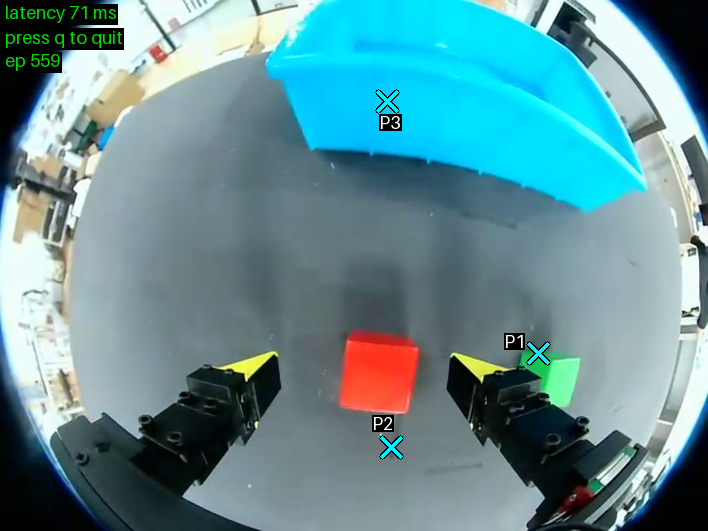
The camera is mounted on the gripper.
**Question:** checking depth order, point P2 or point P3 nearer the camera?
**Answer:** point P3

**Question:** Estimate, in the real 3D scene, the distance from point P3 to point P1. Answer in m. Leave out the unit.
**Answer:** 0.158

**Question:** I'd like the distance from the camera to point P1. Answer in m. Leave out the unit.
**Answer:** 0.106

